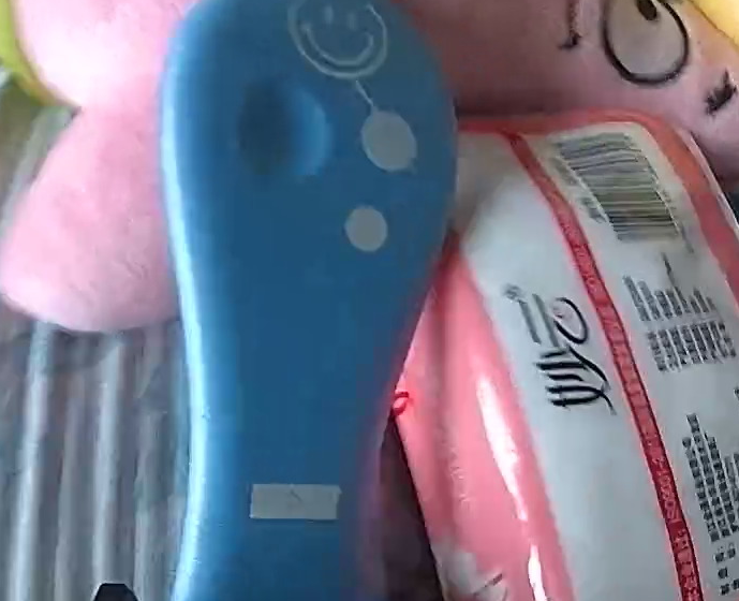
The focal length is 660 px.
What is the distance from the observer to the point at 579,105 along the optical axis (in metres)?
0.150

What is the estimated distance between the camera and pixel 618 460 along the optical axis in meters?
0.105

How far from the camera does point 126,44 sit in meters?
0.115

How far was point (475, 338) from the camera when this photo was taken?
0.374ft

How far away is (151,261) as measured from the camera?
12.5cm

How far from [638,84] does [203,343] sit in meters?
0.125

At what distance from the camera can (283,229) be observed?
0.103 meters

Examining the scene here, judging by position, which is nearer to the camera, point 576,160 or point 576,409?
point 576,409

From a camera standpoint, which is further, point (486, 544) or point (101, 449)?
point (101, 449)

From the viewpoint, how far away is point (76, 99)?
12.5 centimetres

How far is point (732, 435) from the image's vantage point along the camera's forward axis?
0.364 ft

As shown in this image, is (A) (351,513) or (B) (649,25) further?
(B) (649,25)

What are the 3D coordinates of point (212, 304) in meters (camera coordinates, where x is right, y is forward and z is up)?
(-0.024, 0.099, 0.000)

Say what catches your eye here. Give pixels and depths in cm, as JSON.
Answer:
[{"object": "blue three-armed boomerang", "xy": [297, 376], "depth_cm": 10.1}, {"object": "pink-and-white tissue pack", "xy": [629, 400], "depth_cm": 11.0}]

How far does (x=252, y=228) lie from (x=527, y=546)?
66 mm

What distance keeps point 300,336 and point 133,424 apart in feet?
0.184

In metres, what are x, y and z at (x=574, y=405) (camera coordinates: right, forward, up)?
(0.035, 0.108, -0.016)

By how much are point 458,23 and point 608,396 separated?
0.078 meters
